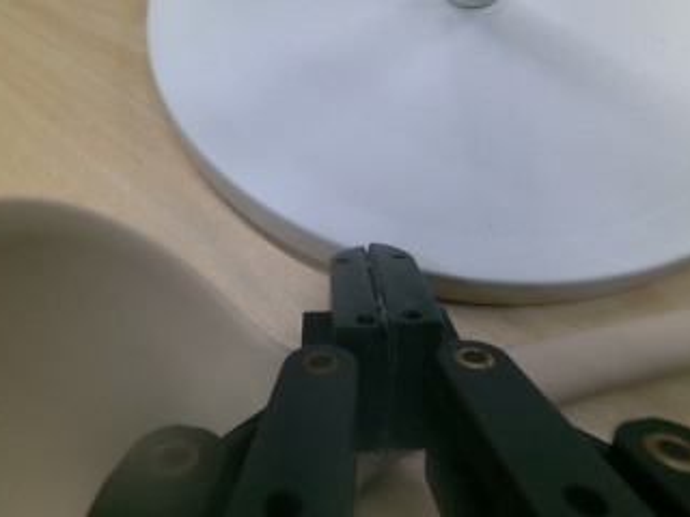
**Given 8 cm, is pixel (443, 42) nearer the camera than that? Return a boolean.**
False

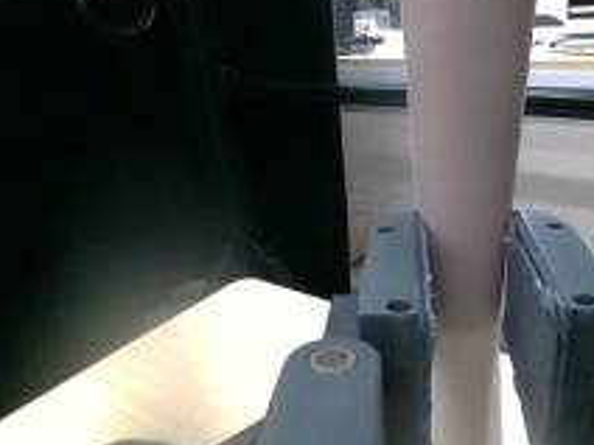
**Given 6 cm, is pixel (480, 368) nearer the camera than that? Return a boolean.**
False

